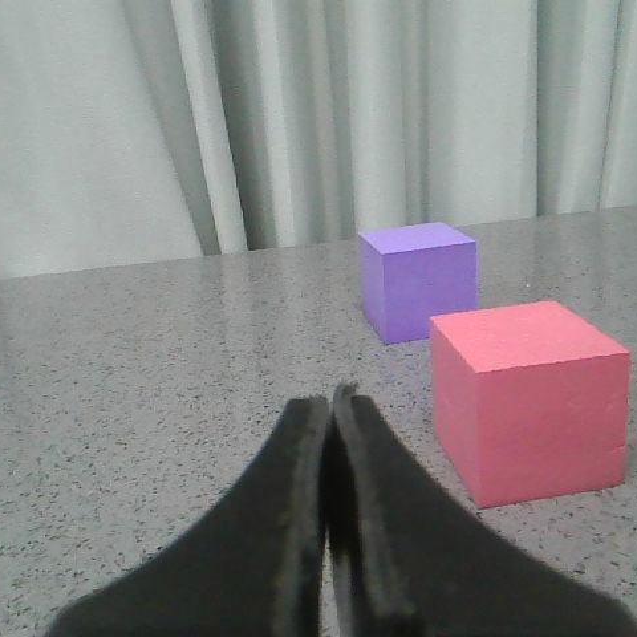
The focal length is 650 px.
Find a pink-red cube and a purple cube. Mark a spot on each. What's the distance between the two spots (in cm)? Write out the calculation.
Pink-red cube: pixel (531, 381), depth ≈ 24.0 cm
Purple cube: pixel (420, 268), depth ≈ 39.4 cm
Offset across the image ≈ 5.0 cm
Depth offset = 39.4 - 24.0 = 15.4 cm
Total distance = √(offset across the image² + depth offset²) = √(5.0² + 15.4²) = 16.2 cm
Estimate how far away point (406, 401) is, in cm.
33.6
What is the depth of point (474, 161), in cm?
66.7
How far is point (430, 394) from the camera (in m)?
0.340
